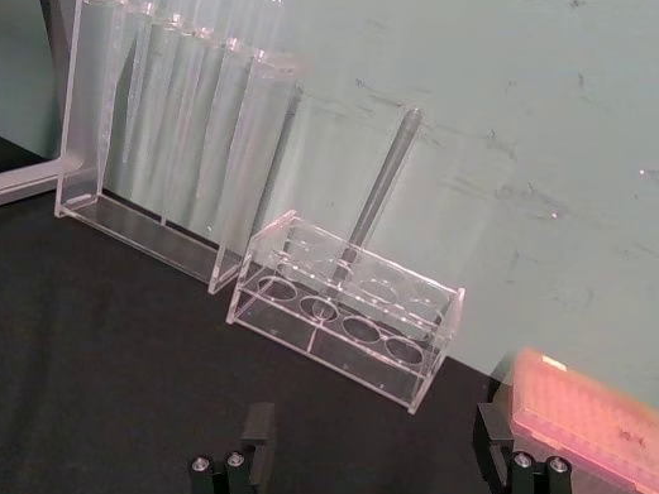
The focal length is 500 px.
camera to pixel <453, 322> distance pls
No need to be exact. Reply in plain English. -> Looking through the camera, pixel <453, 322> is about 36 cm away.
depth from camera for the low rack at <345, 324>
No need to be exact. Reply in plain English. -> The estimated depth of the low rack at <345, 324> from the camera is 41 cm.
